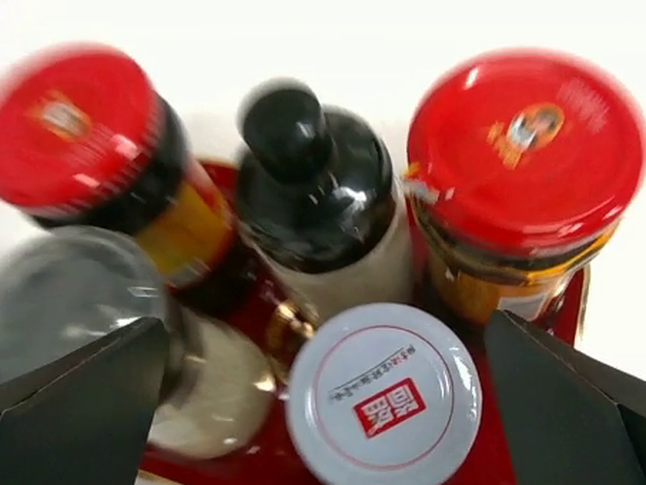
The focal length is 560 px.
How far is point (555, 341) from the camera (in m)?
0.12
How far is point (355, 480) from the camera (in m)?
0.18
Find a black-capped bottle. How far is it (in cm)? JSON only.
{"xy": [320, 206], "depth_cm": 18.6}
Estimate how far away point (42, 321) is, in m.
0.17
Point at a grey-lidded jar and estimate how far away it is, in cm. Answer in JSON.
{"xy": [76, 284], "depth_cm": 17.0}
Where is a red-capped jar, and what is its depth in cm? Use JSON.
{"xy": [529, 143], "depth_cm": 15.7}
